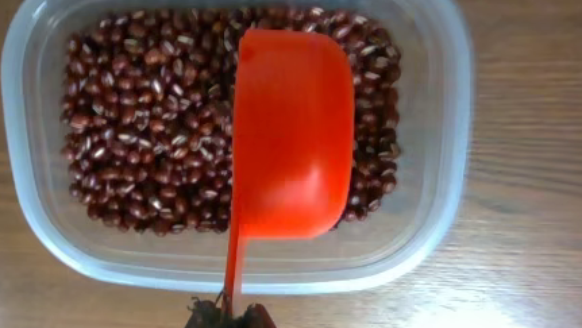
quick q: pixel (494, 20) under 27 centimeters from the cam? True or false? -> True.
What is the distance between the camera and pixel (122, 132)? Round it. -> ~17 centimeters.
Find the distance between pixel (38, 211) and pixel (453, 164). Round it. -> ~15 centimeters.
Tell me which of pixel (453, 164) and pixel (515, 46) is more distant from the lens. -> Pixel (515, 46).
